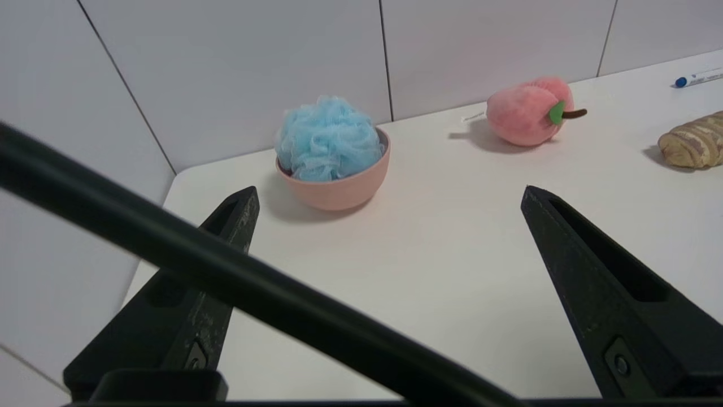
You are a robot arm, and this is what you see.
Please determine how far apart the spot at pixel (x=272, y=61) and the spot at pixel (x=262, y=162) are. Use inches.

Straight line: 6.4 inches.

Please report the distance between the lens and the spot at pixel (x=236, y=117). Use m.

0.606 metres or so.

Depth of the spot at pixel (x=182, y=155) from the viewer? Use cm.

The spot at pixel (x=182, y=155) sits about 62.7 centimetres away.

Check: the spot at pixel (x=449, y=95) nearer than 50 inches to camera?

Yes.

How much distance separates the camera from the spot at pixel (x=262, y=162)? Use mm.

Close to 616 millimetres.

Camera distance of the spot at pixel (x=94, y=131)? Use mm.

Estimated at 441 millimetres.

